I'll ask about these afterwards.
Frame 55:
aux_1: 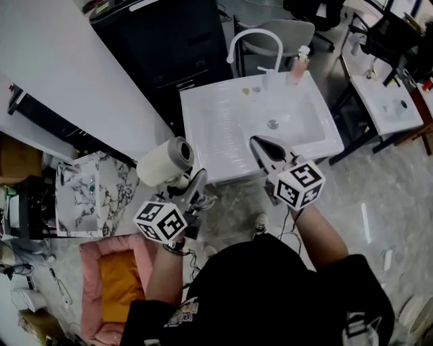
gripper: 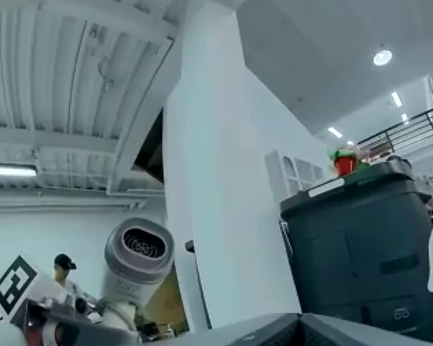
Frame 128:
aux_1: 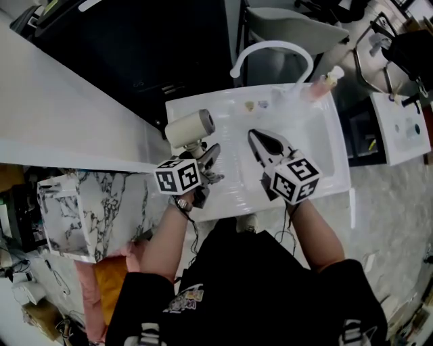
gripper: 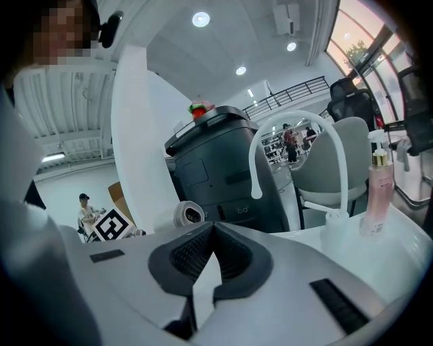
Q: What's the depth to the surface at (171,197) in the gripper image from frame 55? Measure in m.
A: 1.72
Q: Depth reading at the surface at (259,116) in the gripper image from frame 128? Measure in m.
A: 5.40
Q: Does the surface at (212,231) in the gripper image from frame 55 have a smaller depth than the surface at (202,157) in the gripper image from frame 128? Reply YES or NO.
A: NO.
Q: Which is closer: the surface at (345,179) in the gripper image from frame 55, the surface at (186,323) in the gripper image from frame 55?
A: surface at (345,179) in the gripper image from frame 55
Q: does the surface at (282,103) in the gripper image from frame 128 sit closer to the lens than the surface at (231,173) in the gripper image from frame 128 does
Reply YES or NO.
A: NO.
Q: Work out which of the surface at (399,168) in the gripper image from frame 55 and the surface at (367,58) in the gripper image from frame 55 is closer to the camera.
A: surface at (399,168) in the gripper image from frame 55
